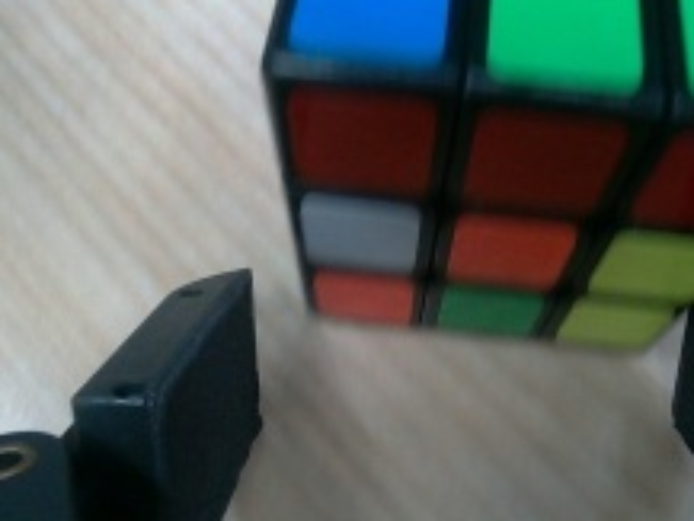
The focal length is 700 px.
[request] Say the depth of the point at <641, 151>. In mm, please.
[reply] 66 millimeters
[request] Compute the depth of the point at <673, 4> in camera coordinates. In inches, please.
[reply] 2.6 inches
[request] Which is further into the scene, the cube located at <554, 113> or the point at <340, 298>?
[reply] The point at <340, 298>
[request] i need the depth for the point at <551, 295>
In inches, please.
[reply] 3.7 inches
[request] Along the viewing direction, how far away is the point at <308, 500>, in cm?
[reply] 10.0 centimeters
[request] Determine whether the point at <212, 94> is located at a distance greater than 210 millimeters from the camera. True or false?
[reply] False
